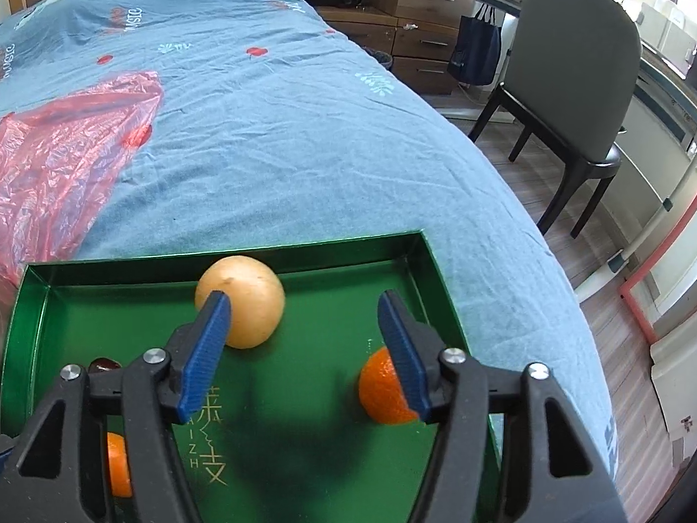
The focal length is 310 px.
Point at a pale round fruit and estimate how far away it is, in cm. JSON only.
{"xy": [256, 294], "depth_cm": 15.5}
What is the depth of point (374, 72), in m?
0.477
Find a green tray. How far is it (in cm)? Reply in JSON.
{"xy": [281, 448], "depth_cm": 13.2}
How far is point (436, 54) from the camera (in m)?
1.335
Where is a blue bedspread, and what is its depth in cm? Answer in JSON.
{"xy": [284, 137], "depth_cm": 30.6}
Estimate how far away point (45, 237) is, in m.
0.192
